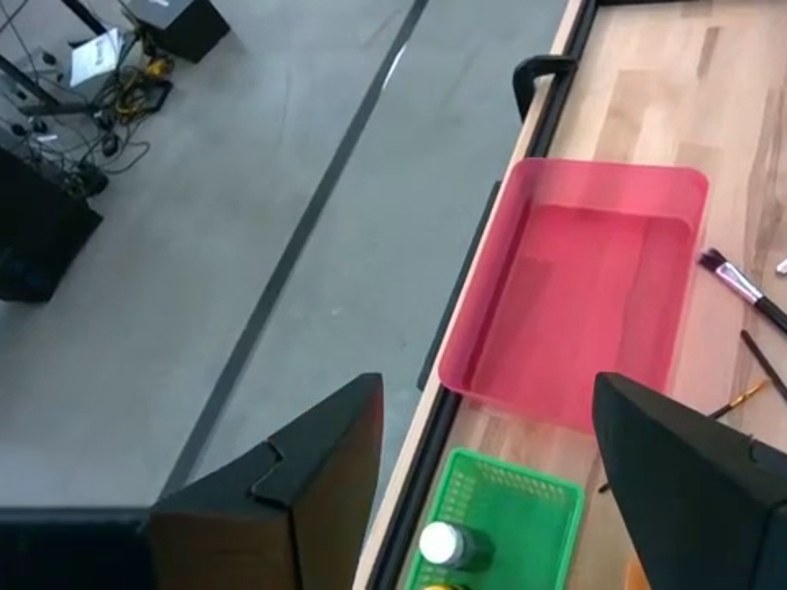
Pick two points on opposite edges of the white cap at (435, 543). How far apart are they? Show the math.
Actual size ≈ 2.9 cm
Edges: (420, 543), (461, 543)
Apparent size = 461 - 420 = 41 px
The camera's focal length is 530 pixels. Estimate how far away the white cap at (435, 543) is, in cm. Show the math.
Depth = focal length · actual size / apparent size = 530 · 2.9 / 41 = 37.5 cm
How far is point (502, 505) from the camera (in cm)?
46.5
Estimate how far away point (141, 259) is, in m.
2.21
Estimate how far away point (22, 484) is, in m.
1.86
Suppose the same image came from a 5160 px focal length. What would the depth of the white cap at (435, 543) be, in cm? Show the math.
Depth = focal length · actual size / apparent size = 5160 · 2.9 / 41 = 365.0 cm
